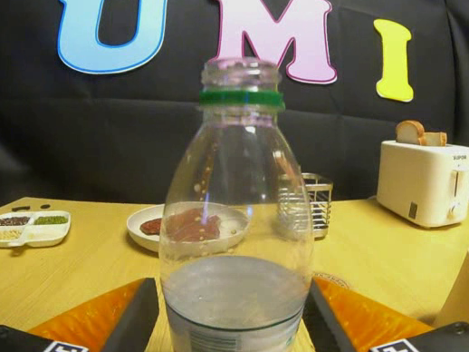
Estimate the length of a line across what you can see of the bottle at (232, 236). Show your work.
Real span ≈ 6.2 cm
Edges: (160, 233), (313, 241)
Apparent span = sqrt((313 - 160)^2 + (241 - 233)^2) = 153 px
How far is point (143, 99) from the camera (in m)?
0.627
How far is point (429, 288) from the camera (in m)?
0.265
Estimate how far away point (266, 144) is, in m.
0.111
